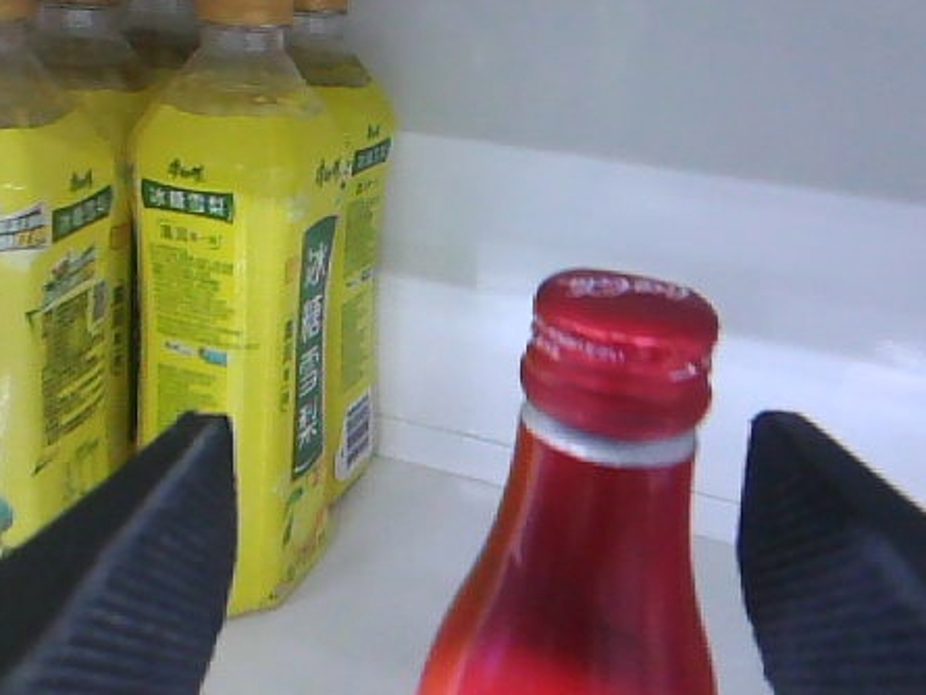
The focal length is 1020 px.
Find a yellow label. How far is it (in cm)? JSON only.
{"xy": [236, 194], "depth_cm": 30.7}
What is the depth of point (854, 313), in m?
0.386
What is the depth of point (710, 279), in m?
0.399
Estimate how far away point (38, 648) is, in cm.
7.0
